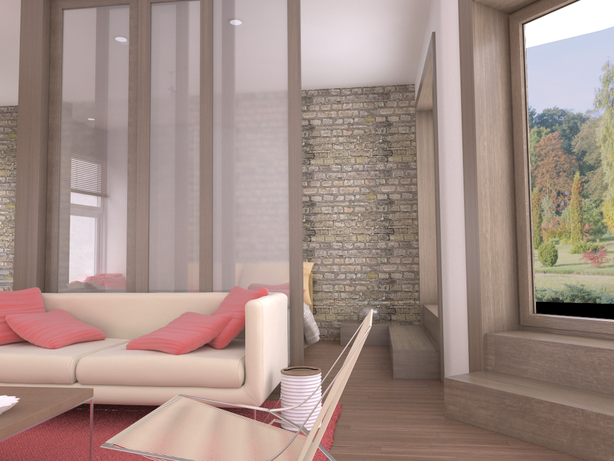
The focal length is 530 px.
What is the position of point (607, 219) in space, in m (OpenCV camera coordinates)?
(1.83, -0.07, 3.25)

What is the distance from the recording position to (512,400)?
289 cm

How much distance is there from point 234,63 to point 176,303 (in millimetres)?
1892

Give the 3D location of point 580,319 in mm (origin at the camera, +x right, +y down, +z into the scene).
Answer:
(1726, 561, 3352)

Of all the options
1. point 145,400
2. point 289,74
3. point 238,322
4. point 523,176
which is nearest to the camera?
point 145,400

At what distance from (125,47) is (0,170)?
4231mm

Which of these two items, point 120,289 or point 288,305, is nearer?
point 288,305

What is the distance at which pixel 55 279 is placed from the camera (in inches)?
170

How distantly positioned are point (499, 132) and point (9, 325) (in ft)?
11.7

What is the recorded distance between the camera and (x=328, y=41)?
215 inches

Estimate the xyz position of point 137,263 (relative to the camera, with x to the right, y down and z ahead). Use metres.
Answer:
(-1.34, 0.26, 4.19)

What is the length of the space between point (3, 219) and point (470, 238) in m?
6.57

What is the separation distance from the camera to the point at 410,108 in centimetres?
678

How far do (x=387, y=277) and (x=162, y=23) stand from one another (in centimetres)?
393

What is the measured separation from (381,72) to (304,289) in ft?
9.08

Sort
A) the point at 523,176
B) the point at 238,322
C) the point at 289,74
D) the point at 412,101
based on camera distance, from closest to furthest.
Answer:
1. the point at 238,322
2. the point at 523,176
3. the point at 289,74
4. the point at 412,101

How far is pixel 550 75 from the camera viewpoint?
3594mm

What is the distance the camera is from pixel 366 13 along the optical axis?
16.0ft

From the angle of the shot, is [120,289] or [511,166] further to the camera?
[120,289]

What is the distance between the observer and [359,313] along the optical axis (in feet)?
21.1

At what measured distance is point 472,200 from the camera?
363 cm

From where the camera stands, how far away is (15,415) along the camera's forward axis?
6.59 ft

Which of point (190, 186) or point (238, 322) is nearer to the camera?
point (238, 322)
